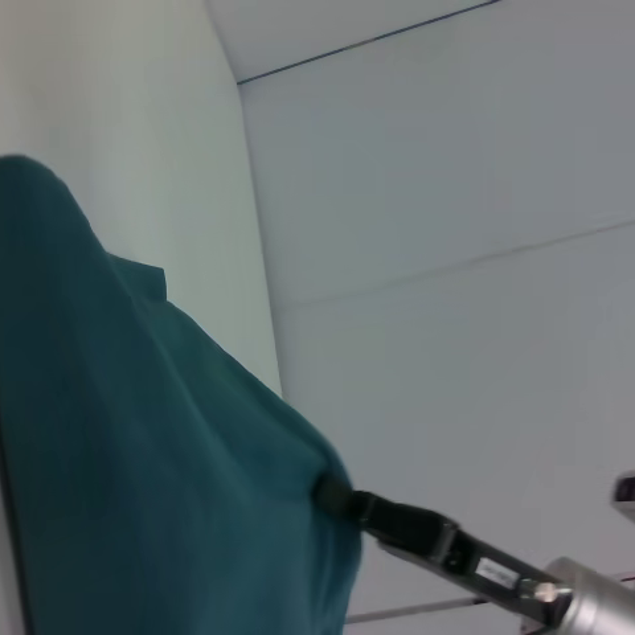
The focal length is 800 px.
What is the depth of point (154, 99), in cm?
65.4
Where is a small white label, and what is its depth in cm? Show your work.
Position in the image: (490, 569)
Edges: (478, 564), (516, 583)
Apparent span = √((516 - 478)² + (583 - 564)²) = 42 px
Real span ≈ 2.1 cm
Depth = focal length × real span / apparent span = 800 × 2.1 / 42 = 40.0 cm
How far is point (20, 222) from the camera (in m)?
0.292
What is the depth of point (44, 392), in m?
0.278
